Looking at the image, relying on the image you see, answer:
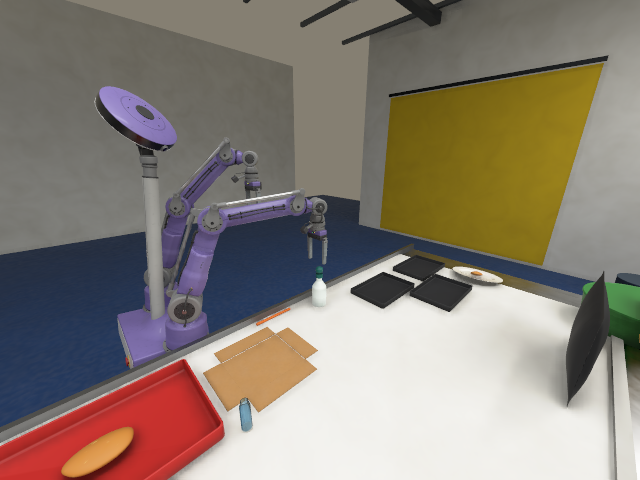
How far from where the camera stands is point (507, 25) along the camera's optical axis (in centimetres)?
351.1

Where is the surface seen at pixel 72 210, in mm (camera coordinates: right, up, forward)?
(-4408, 525, 4590)

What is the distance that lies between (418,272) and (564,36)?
3947 mm

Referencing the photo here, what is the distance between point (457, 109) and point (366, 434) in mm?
4811

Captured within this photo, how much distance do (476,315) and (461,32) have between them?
466.1 centimetres

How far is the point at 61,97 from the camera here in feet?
13.741

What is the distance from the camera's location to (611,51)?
9.604ft

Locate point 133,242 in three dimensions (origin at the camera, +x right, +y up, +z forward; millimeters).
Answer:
(-3440, -46, 4753)

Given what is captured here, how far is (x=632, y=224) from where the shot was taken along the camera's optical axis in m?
3.083

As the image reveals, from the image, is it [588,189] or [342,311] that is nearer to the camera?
[342,311]

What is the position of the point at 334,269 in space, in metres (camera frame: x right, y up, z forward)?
(0.209, -0.425, 3.709)

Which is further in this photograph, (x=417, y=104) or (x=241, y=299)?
(x=417, y=104)

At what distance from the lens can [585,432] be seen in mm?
665

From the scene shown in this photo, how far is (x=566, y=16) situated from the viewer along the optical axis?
3114mm

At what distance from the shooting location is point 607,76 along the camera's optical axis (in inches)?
117.53

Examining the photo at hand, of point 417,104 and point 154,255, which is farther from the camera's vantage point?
point 417,104

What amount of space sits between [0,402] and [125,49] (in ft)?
17.952

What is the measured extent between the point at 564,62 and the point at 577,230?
213.0 cm

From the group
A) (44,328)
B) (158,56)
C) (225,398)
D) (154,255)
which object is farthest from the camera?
(158,56)

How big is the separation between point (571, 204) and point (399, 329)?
3.931 meters

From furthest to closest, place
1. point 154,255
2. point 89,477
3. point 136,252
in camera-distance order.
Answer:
point 136,252 > point 154,255 > point 89,477

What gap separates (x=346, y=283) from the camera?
142.4 cm

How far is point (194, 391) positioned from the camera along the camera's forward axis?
76.4cm
